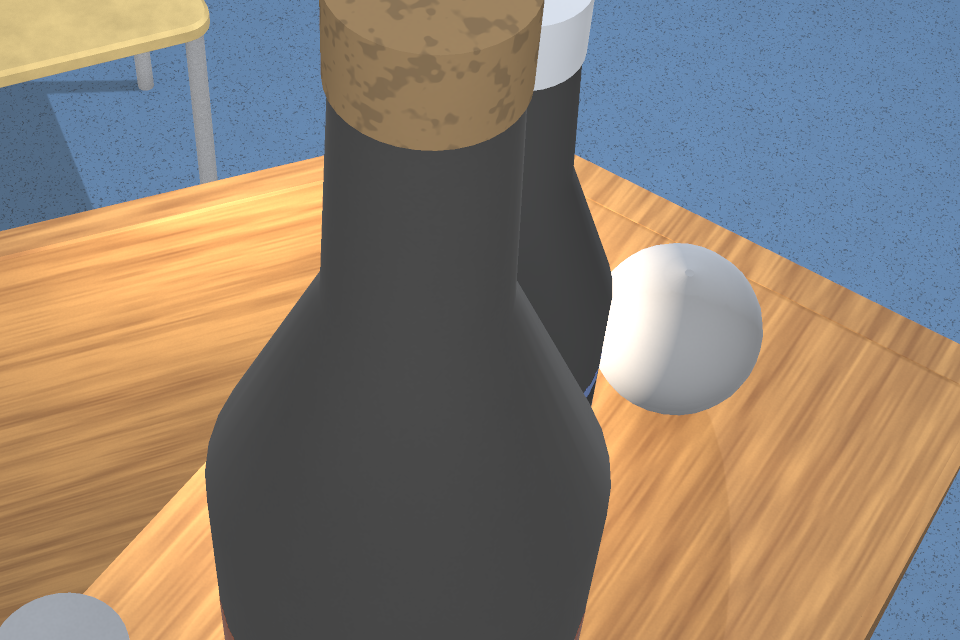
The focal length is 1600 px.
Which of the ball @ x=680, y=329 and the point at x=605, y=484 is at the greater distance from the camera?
the ball @ x=680, y=329
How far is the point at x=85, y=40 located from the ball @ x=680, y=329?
191.2 centimetres
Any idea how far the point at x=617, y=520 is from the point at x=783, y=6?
274.8 centimetres
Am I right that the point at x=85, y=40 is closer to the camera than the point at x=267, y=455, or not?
no
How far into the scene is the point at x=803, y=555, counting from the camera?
51.1 centimetres
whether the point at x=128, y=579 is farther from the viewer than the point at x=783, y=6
no
